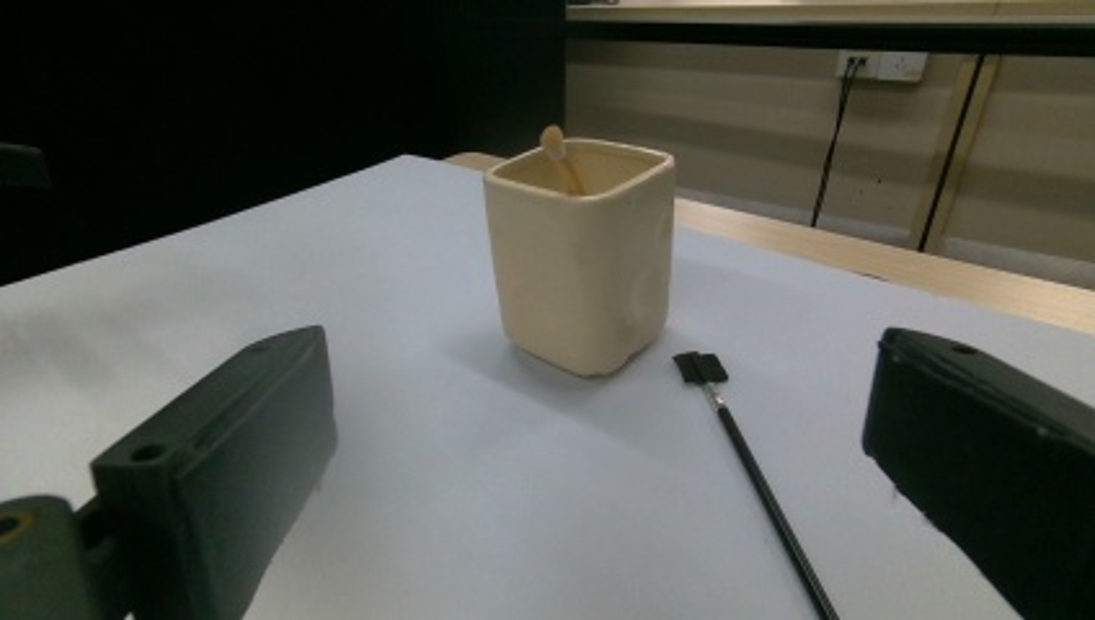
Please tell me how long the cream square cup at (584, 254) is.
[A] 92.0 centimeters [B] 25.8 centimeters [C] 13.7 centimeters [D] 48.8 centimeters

[C]

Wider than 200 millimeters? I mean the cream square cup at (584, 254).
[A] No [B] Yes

[A]

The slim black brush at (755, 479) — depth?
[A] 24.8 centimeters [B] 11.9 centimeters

[A]

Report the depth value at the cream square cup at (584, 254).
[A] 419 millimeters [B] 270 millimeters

[B]

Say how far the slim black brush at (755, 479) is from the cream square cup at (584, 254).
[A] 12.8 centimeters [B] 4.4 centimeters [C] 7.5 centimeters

[A]

